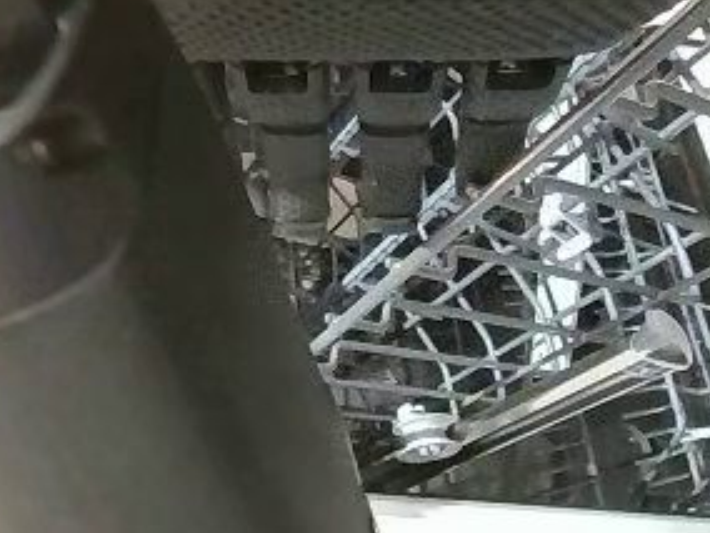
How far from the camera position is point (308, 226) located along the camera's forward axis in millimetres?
173

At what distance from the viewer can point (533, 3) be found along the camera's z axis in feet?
0.24

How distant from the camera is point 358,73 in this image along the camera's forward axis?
13.5 centimetres

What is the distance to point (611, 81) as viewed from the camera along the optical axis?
0.564 ft

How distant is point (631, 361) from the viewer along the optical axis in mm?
315

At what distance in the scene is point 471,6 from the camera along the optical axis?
0.244ft

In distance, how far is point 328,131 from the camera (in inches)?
6.13

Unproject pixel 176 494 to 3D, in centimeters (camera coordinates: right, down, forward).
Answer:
(-1.5, 1.9, 6.1)

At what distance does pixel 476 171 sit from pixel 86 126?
0.412 feet

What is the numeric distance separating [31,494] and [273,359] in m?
0.02

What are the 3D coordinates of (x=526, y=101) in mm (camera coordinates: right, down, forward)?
(30, -29, 142)

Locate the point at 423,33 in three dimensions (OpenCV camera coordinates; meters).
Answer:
(0.007, -0.023, 0.081)

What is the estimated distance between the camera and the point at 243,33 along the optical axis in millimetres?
80

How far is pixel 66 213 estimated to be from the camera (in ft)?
0.17
